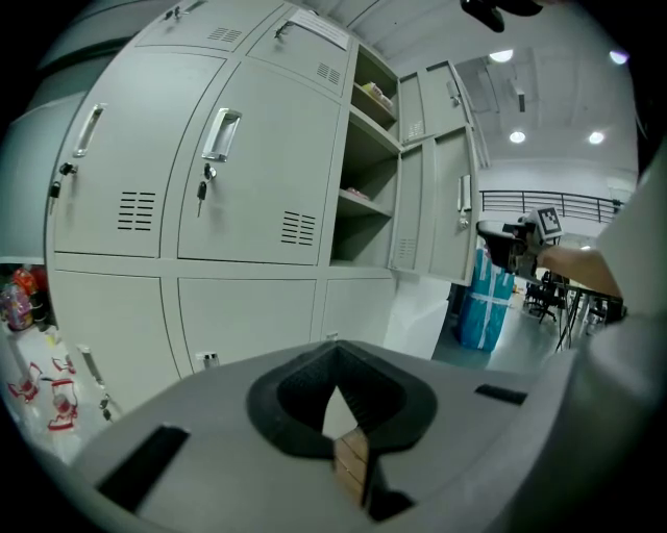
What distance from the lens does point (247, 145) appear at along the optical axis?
21.9cm

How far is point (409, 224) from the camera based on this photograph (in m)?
0.486

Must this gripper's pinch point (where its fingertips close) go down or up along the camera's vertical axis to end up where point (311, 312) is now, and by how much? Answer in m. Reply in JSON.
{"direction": "down", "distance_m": 0.059}

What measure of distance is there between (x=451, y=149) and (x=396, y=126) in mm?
281

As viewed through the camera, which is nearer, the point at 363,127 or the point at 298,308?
the point at 298,308

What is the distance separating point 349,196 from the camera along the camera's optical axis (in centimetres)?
43.5

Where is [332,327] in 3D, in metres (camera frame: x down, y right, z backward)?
(0.167, -0.001, -0.395)

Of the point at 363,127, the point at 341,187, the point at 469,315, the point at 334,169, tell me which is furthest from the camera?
the point at 469,315

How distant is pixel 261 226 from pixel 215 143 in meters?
0.171

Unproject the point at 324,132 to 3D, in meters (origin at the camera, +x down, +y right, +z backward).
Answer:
(-0.302, -0.020, -0.298)

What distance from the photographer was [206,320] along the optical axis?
225 millimetres

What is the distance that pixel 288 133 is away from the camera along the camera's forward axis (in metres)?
0.255

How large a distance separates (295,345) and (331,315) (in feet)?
0.373

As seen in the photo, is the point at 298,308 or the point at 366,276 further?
the point at 366,276

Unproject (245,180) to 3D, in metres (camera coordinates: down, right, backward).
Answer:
(-0.145, -0.152, -0.232)

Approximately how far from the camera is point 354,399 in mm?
82

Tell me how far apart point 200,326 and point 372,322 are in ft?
1.515

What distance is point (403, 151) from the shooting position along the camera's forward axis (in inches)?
18.43

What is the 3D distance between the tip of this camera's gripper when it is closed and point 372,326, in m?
0.432

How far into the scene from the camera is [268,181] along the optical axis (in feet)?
0.836

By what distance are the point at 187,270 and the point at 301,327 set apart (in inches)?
10.05

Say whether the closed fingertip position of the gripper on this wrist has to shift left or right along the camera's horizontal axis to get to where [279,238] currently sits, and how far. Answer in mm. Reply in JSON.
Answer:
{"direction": "left", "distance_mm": 109}

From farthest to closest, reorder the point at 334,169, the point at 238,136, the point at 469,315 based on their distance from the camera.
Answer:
the point at 469,315 → the point at 334,169 → the point at 238,136

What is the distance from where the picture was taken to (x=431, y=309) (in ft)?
2.080

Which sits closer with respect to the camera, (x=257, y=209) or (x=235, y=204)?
(x=235, y=204)

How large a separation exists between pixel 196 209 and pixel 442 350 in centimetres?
165.1

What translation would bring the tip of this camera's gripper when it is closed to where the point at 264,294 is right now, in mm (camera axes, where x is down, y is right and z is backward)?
(4, -140, -173)
